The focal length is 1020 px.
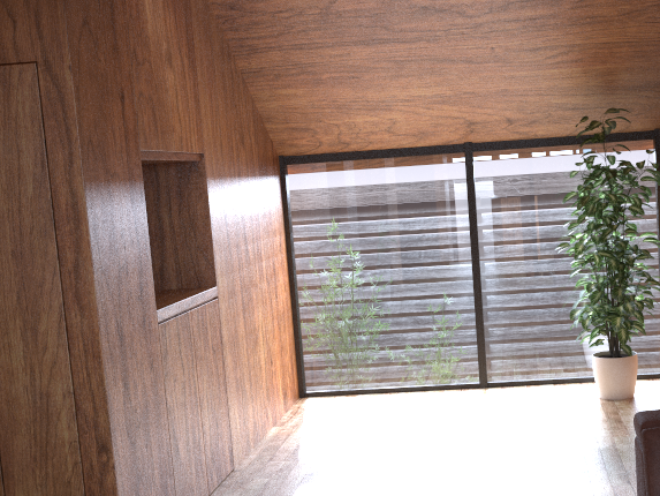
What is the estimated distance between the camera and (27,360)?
3.71m

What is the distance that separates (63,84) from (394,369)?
3499 millimetres

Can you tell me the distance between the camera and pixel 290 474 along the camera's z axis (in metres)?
4.91

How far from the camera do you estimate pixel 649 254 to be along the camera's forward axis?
569 centimetres

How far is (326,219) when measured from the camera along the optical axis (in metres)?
6.57

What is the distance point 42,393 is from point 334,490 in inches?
57.8

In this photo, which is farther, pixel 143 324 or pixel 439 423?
pixel 439 423

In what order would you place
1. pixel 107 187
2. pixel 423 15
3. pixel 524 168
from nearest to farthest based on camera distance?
pixel 107 187 < pixel 423 15 < pixel 524 168

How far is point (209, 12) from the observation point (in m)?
5.26

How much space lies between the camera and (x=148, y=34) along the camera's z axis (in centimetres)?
436

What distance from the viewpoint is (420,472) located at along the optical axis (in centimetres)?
474

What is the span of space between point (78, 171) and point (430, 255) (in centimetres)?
323

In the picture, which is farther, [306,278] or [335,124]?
[306,278]

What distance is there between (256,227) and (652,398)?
2486 mm

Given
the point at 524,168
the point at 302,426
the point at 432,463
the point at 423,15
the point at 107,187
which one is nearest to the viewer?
the point at 107,187

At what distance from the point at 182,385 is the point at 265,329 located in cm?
149

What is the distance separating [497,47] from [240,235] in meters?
1.71

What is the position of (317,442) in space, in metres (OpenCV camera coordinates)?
(-0.07, 1.04, 5.48)

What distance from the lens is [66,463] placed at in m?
3.72

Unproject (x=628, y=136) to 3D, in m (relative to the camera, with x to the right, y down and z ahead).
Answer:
(1.83, -0.69, 6.17)

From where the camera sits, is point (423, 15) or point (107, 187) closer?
point (107, 187)

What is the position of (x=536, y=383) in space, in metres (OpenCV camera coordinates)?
(1.31, 0.86, 6.39)

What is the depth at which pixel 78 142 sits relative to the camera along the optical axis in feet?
11.9
